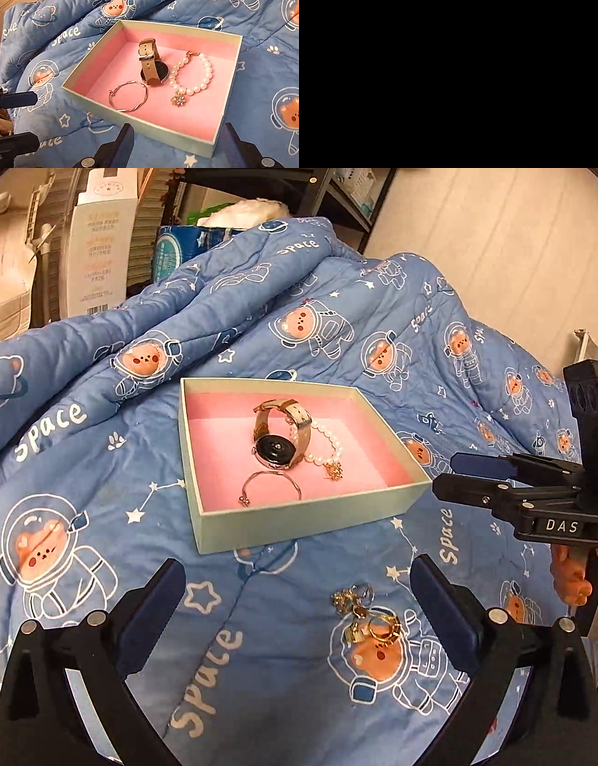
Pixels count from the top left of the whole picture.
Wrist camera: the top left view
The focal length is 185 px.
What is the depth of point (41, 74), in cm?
28.2
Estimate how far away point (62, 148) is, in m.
0.201
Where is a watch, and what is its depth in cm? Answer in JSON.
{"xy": [150, 65], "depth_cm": 22.2}
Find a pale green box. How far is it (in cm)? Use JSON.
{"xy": [147, 129], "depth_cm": 17.7}
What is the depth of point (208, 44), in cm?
26.1
